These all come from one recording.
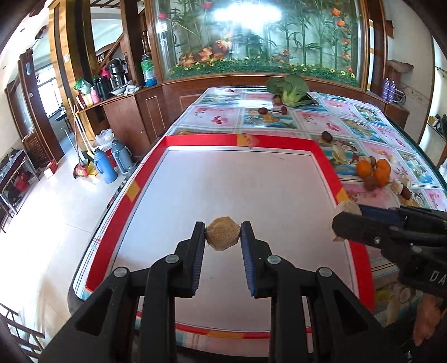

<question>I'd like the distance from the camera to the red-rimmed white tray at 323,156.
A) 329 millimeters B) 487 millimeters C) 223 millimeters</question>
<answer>C</answer>
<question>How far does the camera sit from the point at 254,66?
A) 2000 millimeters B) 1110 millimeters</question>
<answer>B</answer>
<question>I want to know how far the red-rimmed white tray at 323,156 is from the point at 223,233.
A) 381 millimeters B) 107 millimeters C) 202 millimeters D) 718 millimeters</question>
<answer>C</answer>
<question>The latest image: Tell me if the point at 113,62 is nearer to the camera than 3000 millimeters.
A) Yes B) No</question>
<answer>A</answer>
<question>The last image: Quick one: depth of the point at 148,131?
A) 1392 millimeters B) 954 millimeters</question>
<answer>A</answer>
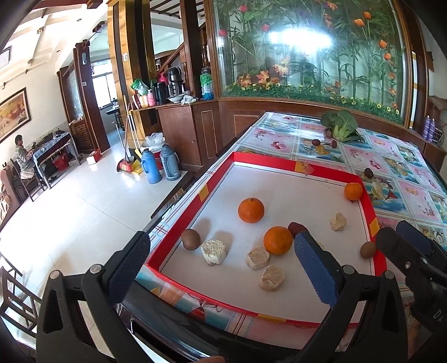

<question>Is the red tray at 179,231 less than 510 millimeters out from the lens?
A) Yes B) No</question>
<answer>A</answer>
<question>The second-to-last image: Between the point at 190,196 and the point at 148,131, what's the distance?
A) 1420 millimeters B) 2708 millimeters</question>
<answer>A</answer>
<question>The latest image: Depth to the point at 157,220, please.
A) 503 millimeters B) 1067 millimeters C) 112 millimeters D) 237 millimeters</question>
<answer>D</answer>
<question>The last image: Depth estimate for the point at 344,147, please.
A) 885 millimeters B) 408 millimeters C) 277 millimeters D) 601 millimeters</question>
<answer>B</answer>
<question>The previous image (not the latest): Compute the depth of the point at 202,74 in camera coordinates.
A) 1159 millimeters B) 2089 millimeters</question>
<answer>A</answer>
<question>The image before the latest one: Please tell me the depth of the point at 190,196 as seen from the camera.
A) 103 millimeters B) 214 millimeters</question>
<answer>B</answer>
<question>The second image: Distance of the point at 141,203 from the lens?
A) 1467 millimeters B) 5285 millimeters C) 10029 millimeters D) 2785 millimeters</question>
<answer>A</answer>
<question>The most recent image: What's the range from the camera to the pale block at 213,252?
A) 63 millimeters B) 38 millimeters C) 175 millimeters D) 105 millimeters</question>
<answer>C</answer>
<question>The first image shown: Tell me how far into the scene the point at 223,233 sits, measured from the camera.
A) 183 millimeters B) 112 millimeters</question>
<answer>B</answer>
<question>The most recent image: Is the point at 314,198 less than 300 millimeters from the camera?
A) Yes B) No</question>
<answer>A</answer>
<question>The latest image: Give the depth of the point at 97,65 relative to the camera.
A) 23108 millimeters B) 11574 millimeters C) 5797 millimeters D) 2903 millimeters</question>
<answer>D</answer>
